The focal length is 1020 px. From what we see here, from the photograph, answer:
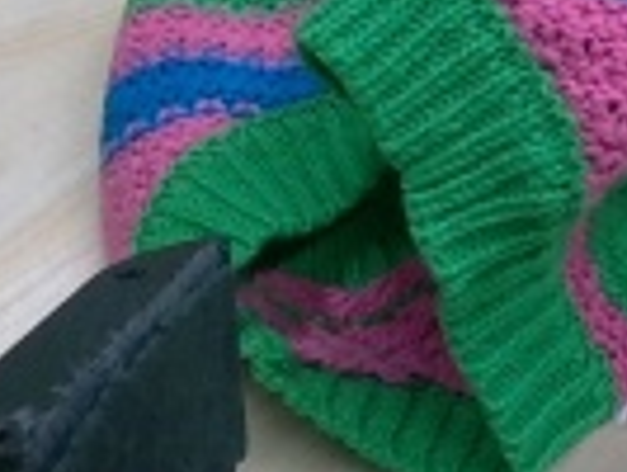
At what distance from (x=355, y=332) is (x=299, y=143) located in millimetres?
31

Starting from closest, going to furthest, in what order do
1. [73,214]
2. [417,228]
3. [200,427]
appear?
[200,427], [417,228], [73,214]

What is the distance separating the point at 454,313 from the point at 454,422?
0.030m

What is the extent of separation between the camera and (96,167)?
20.7 centimetres

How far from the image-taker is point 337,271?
0.165 metres

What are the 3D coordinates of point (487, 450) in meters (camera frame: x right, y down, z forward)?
(0.027, 0.034, 0.158)

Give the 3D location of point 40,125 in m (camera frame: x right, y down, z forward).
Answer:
(-0.051, -0.022, 0.214)

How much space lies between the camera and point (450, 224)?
0.442ft

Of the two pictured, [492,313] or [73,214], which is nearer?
[492,313]

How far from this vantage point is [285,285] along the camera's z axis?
0.167 meters

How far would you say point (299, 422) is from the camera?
171 millimetres

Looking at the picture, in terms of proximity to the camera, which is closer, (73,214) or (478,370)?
(478,370)

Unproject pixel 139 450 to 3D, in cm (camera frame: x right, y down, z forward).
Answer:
(-1.3, 1.6, 8.2)

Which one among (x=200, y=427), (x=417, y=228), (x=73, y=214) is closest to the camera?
(x=200, y=427)

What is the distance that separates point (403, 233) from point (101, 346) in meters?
0.088

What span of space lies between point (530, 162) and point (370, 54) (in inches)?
1.03

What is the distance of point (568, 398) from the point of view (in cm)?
14.6

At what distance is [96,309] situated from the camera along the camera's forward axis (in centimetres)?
8.6

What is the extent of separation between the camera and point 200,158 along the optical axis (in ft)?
0.554

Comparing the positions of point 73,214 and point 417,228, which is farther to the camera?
point 73,214

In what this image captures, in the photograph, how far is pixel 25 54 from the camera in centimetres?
22.7

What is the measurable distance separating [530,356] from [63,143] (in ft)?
0.355
